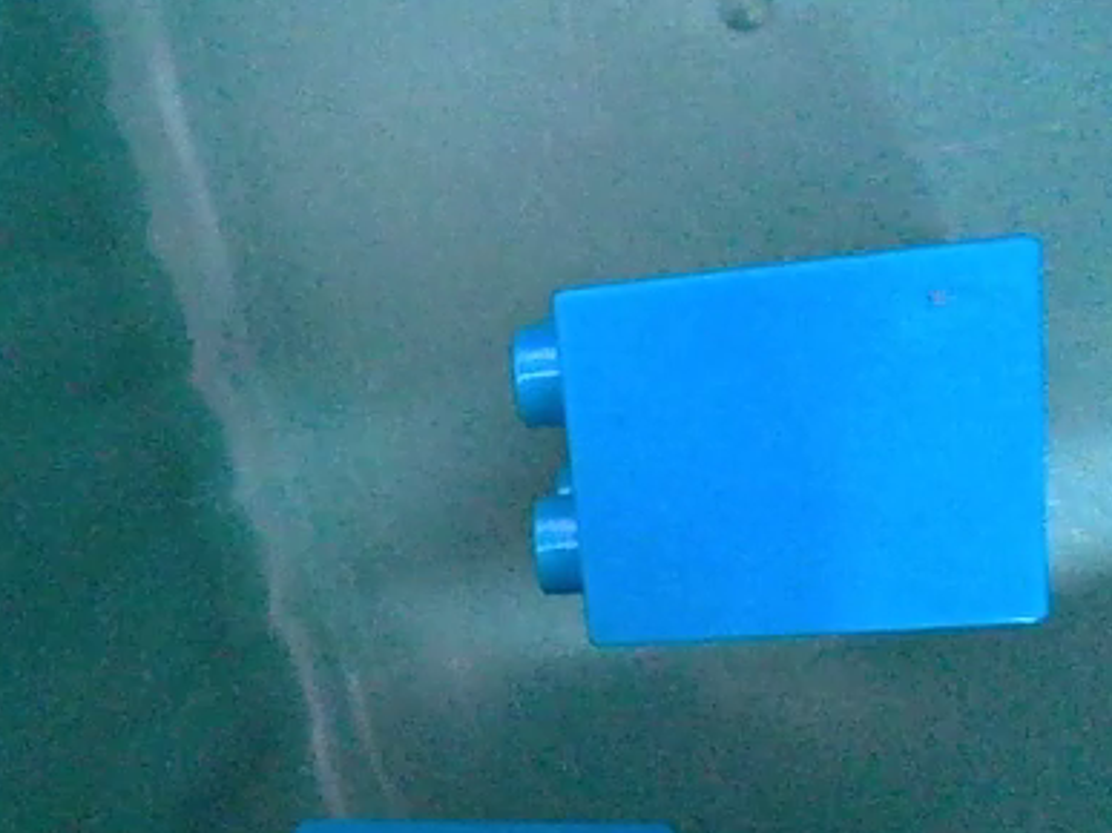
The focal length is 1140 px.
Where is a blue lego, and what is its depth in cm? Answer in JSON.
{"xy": [808, 438], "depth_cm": 9.3}
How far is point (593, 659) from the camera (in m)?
0.134
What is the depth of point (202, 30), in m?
0.126
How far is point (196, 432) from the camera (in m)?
0.132
